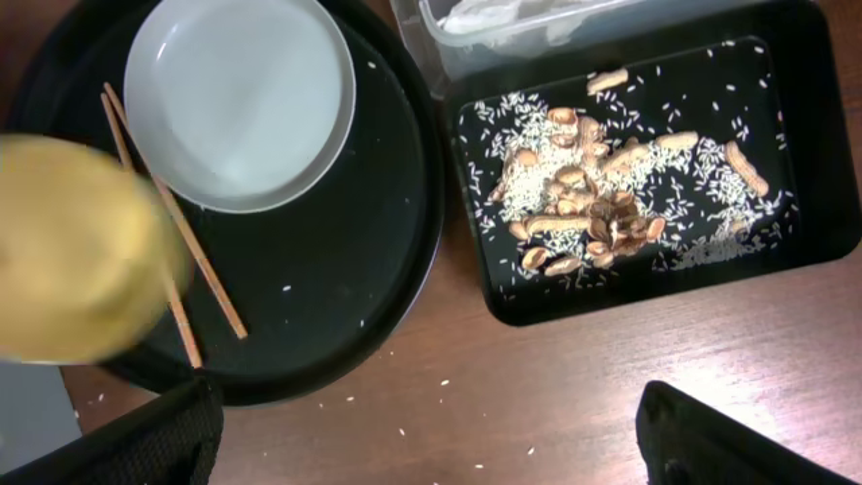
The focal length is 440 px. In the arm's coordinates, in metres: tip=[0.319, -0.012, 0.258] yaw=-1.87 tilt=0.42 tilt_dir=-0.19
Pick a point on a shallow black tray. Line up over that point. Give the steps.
Shallow black tray: pixel (810, 160)
Where the gripper would land: (443, 279)
Offset right in the picture ≈ 0.277 m
Offset up in the picture ≈ 0.095 m
Picture right, in the arm's axes = (cos(yaw), sin(yaw)) = (cos(-1.87), sin(-1.87)) = (-0.295, -0.956)
Picture up, in the arm's axes = (-sin(yaw), cos(yaw)) = (0.956, -0.295)
Move = offset right * picture right + offset up * picture up = 0.277 * (-0.295, -0.956) + 0.095 * (0.956, -0.295) = (0.009, -0.293) m
Target = tip + move = (0.319, -0.012) + (0.009, -0.293) = (0.328, -0.305) m
Length of the move = sqrt(0.009^2 + (-0.293)^2) = 0.293 m
Lined up before the move (within 0.02 m)? 0.293 >= 0.02, so no
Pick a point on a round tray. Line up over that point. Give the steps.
Round tray: pixel (337, 310)
Where the gripper would land: (443, 279)
Offset right in the picture ≈ -0.088 m
Offset up in the picture ≈ -0.026 m
Picture right, in the arm's axes = (cos(yaw), sin(yaw)) = (cos(-1.87), sin(-1.87)) = (-0.295, -0.956)
Picture up, in the arm's axes = (-sin(yaw), cos(yaw)) = (0.956, -0.295)
Move = offset right * picture right + offset up * picture up = -0.088 * (-0.295, -0.956) + (-0.026) * (0.956, -0.295) = (0.001, 0.092) m
Target = tip + move = (0.319, -0.012) + (0.001, 0.092) = (0.320, 0.080) m
Length of the move = sqrt(0.001^2 + 0.092^2) = 0.092 m
Lined up before the move (within 0.02 m)? 0.092 >= 0.02, so no
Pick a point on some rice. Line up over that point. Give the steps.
Rice: pixel (539, 160)
Where the gripper would land: (443, 279)
Offset right in the picture ≈ 0.075 m
Offset up in the picture ≈ 0.096 m
Picture right, in the arm's axes = (cos(yaw), sin(yaw)) = (cos(-1.87), sin(-1.87)) = (-0.295, -0.956)
Picture up, in the arm's axes = (-sin(yaw), cos(yaw)) = (0.956, -0.295)
Move = offset right * picture right + offset up * picture up = 0.075 * (-0.295, -0.956) + 0.096 * (0.956, -0.295) = (0.070, -0.100) m
Target = tip + move = (0.319, -0.012) + (0.070, -0.100) = (0.389, -0.112) m
Length of the move = sqrt(0.070^2 + (-0.100)^2) = 0.122 m
Lined up before the move (within 0.02 m)? 0.122 >= 0.02, so no
